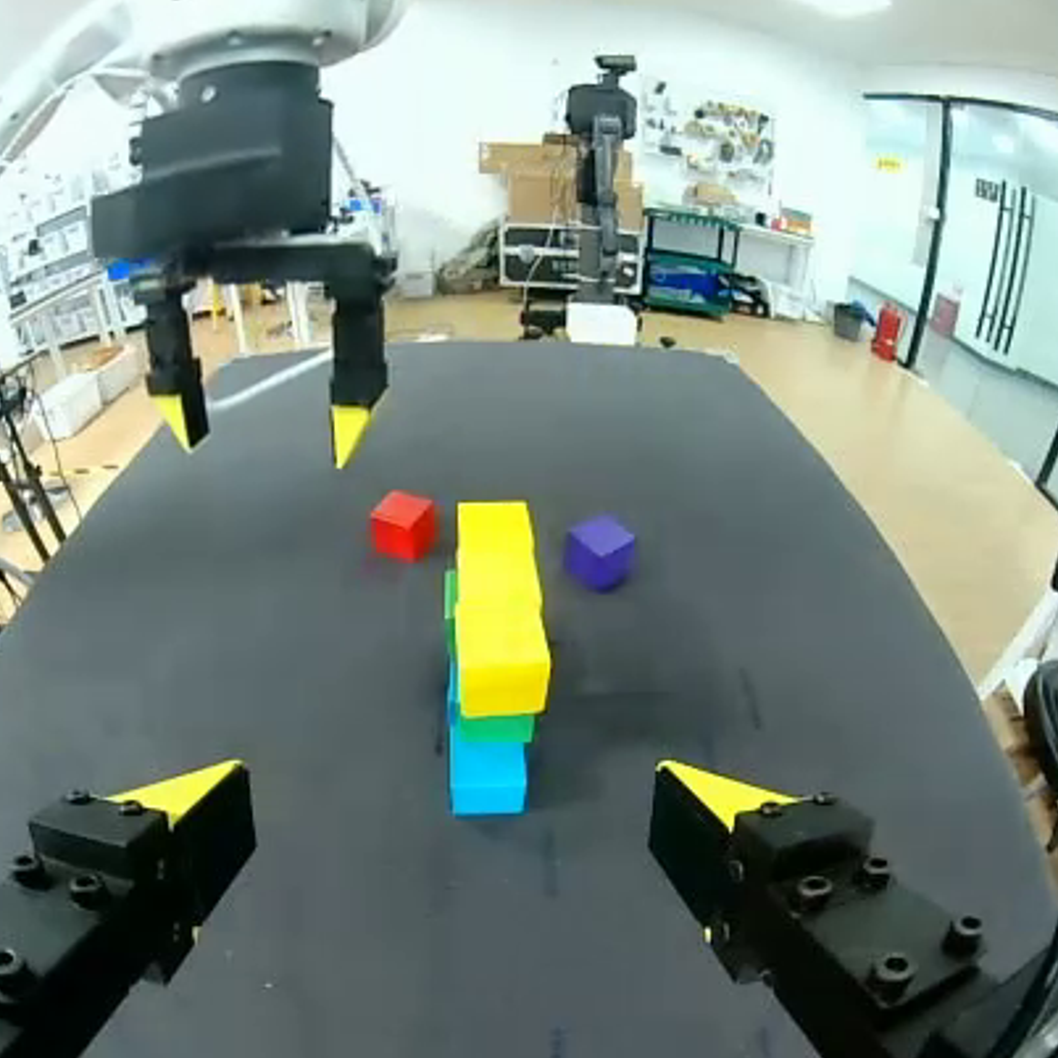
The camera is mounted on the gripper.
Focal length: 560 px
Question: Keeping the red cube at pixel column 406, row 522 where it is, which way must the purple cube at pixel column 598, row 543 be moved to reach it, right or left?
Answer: Left

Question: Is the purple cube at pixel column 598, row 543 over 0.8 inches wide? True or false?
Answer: True

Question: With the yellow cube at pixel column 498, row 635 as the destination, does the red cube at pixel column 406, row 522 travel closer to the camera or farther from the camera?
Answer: Closer

